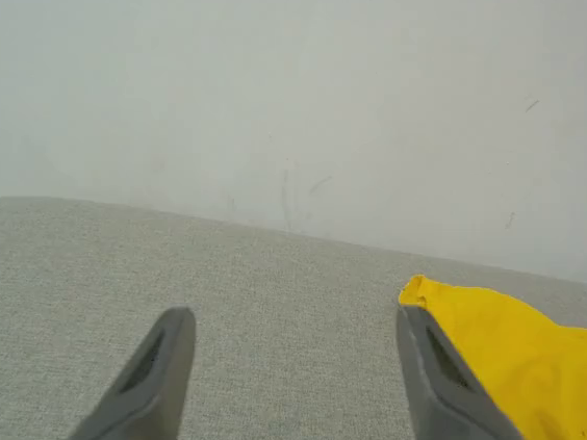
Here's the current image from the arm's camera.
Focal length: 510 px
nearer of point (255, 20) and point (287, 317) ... point (287, 317)
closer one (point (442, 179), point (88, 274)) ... point (88, 274)
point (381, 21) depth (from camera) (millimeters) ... 497
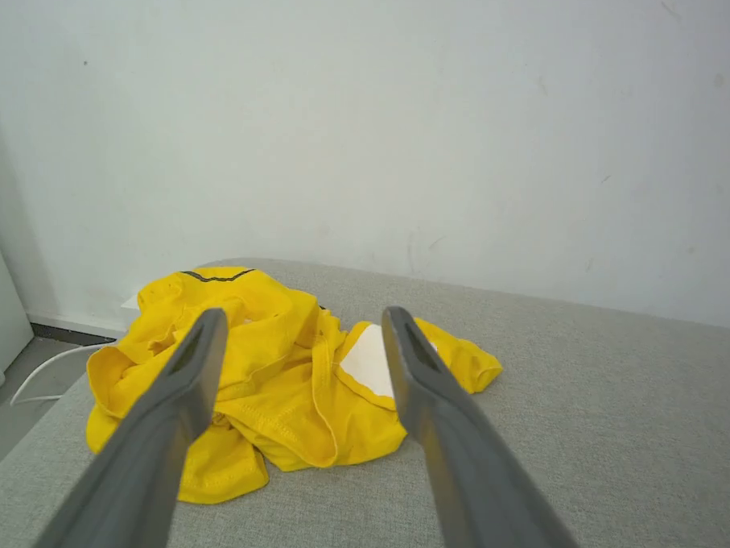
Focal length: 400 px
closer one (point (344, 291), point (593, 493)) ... point (593, 493)
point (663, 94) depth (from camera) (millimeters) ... 501
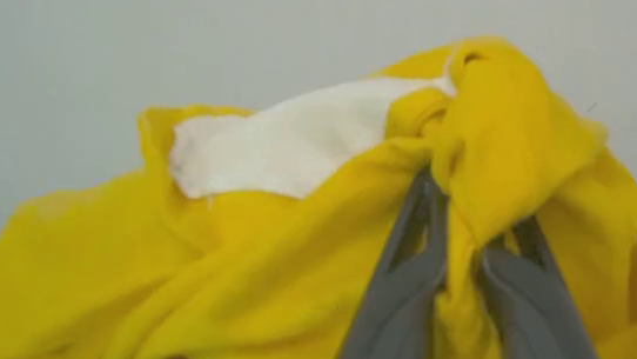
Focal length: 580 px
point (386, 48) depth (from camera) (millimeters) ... 431
